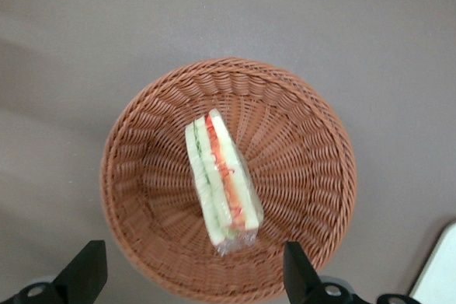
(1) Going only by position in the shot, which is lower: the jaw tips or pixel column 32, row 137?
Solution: the jaw tips
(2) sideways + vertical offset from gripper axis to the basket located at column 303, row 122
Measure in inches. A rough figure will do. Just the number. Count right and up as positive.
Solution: +4, +2
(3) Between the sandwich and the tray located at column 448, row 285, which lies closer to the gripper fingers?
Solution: sandwich
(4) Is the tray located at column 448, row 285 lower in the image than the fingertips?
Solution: yes
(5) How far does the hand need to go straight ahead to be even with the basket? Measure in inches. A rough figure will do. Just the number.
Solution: 8
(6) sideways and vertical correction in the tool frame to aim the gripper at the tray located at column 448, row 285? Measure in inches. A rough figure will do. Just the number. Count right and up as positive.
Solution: +13, -7
